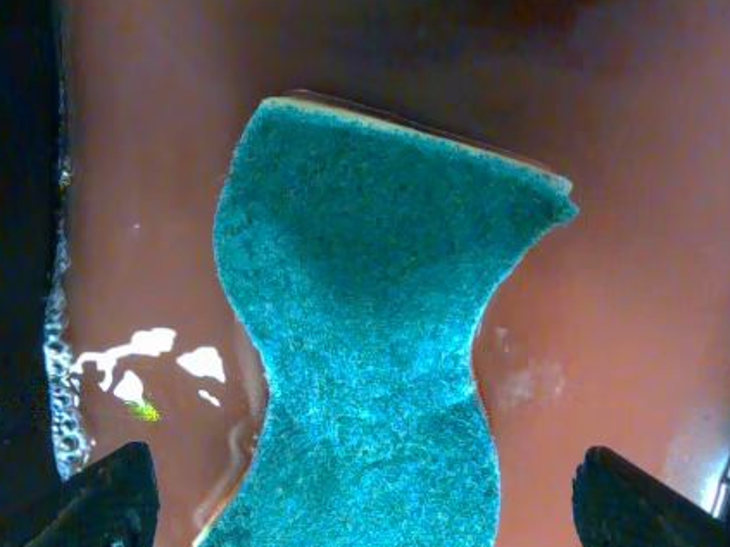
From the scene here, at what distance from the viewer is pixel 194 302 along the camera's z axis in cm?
14.5

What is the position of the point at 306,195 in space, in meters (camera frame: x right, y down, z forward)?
(-0.012, -0.015, 0.112)

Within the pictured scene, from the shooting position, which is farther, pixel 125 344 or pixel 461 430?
pixel 125 344

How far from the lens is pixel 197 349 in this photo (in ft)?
0.484

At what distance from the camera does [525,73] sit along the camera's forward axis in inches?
5.02

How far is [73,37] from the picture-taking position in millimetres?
128

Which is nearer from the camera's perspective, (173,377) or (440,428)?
(440,428)

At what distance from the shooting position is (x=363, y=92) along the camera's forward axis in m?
0.130

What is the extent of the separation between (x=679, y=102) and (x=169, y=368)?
0.141 meters

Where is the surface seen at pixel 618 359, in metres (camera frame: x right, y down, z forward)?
(0.065, 0.022, 0.142)

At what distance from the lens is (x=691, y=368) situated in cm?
14.1

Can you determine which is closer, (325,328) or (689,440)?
(325,328)

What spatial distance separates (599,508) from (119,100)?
0.133m

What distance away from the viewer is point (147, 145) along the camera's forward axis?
0.135 meters

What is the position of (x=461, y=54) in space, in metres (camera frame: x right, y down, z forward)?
(0.022, -0.050, 0.127)

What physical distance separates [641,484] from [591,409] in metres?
0.066

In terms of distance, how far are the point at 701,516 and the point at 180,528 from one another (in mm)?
138

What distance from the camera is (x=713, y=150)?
12.9 cm

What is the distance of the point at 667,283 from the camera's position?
0.449ft

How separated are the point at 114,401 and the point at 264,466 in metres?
0.052

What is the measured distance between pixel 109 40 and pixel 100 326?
71mm
